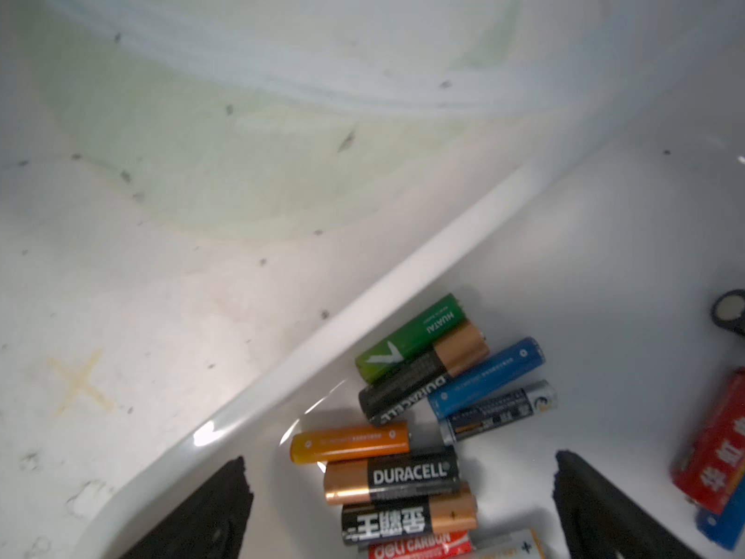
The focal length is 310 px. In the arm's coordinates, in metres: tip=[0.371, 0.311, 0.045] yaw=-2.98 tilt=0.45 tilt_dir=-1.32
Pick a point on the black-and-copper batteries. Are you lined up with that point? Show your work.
Black-and-copper batteries: at (399, 472)
Where the gripper would land: (393, 433)
Gap right in the picture ≈ 0.002 m
Gap up in the picture ≈ -0.012 m
Picture right, in the arm's axes = (cos(yaw), sin(yaw)) = (cos(-2.98), sin(-2.98)) = (-0.987, -0.161)
Picture up, in the arm's axes = (-sin(yaw), cos(yaw)) = (0.161, -0.987)
Move = gap right * picture right + gap up * picture up = 0.002 * (-0.987, -0.161) + (-0.012) * (0.161, -0.987) = (-0.004, 0.012) m
New position = tip + move = (0.371, 0.311) + (-0.004, 0.012) = (0.367, 0.323) m
Length of the move = sqrt((-0.004)^2 + 0.012^2) = 0.013 m
Lined up (within 0.02 m)? 0.013 < 0.02, so yes
